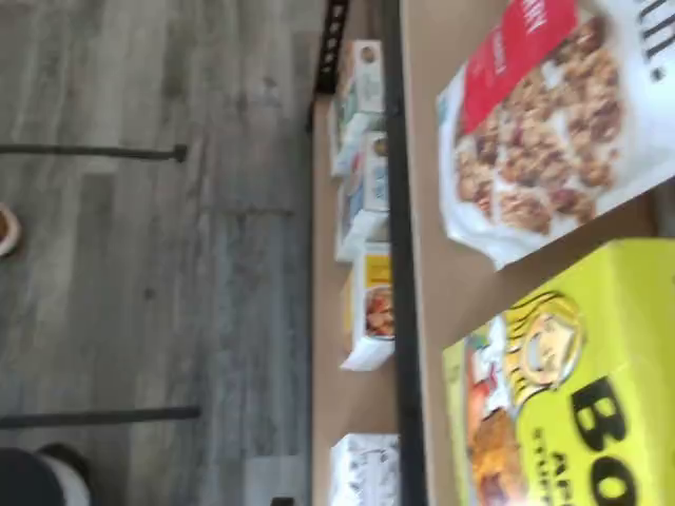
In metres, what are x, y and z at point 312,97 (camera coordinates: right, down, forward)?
(-0.062, -0.306, 1.166)

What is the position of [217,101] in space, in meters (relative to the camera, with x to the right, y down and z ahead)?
(-0.249, -0.315, 1.236)

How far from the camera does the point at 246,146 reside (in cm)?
120.7

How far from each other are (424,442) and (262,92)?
1.047 metres

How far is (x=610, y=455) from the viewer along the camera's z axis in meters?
0.192

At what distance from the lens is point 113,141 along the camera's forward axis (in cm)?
117.5

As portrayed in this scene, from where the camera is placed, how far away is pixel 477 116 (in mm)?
327

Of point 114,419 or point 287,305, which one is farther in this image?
point 287,305

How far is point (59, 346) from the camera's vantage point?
1025 millimetres

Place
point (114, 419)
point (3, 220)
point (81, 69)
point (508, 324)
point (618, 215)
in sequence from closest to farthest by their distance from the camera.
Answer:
point (508, 324)
point (618, 215)
point (114, 419)
point (3, 220)
point (81, 69)

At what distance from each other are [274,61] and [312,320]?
551 mm

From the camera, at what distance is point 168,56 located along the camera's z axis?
4.139ft

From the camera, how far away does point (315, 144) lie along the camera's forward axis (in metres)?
1.142

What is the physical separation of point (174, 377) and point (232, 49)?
0.672 m

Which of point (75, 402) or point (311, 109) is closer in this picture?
point (75, 402)

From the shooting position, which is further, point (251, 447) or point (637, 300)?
point (251, 447)

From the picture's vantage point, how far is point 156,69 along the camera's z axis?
49.10 inches

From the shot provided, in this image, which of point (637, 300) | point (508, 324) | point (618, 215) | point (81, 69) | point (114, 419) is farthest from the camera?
point (81, 69)

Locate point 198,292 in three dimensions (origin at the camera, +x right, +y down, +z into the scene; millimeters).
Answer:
(-253, 48, 1089)

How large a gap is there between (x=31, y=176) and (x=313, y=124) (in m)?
0.507

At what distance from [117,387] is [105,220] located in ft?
0.965

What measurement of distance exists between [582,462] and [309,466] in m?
0.858

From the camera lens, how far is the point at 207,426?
3.314 ft
